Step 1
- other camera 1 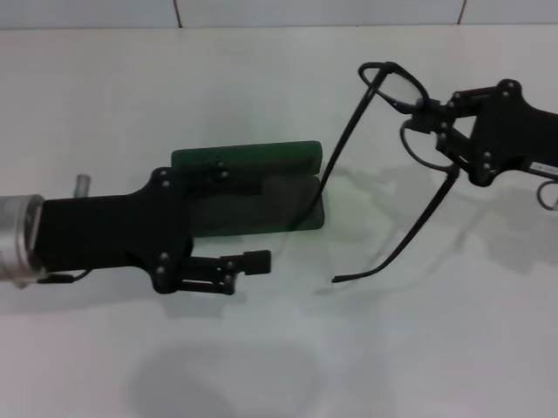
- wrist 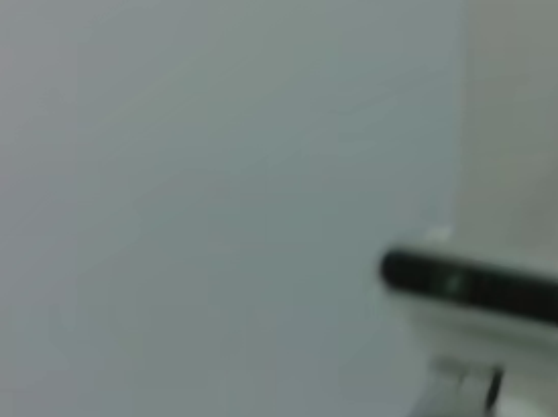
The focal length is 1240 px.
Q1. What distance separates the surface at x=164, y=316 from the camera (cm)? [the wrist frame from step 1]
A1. 85.1 cm

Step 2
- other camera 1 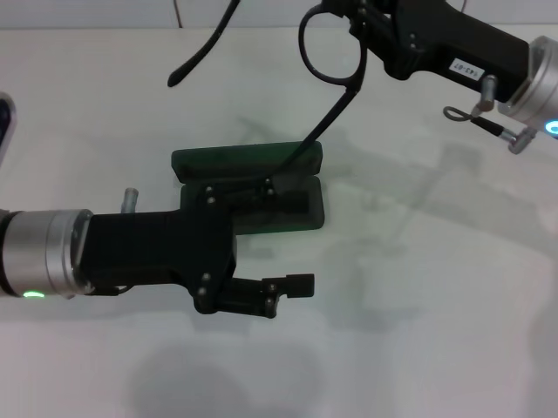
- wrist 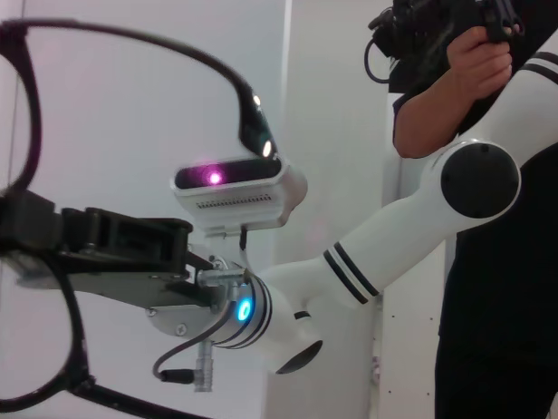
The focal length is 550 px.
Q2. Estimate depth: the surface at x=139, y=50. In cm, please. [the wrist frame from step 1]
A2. 87.7 cm

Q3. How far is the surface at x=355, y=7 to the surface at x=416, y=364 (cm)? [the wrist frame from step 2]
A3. 125.5 cm

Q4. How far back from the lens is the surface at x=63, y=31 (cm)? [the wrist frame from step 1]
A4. 88.9 cm

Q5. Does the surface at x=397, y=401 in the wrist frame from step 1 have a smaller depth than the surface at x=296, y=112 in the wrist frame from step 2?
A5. yes

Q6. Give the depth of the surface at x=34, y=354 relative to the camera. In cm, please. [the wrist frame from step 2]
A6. 79.8 cm

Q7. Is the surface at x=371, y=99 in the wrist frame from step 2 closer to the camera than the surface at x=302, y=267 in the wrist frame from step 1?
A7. no

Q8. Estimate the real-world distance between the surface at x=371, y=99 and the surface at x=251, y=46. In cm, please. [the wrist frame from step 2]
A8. 121.2 cm

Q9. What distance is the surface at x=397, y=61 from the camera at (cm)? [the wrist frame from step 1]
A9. 84.0 cm

